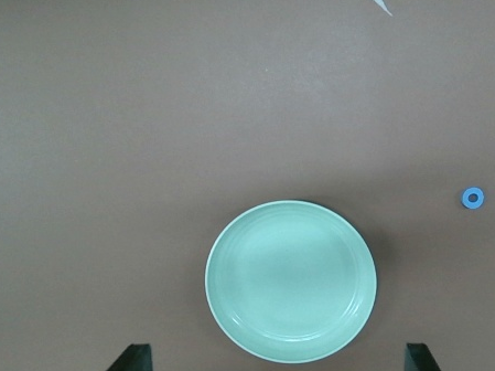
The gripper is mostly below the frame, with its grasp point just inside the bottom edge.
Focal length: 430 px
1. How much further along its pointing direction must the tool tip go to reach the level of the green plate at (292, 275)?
343mm
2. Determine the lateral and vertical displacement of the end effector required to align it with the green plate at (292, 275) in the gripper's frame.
7mm left, 69mm down
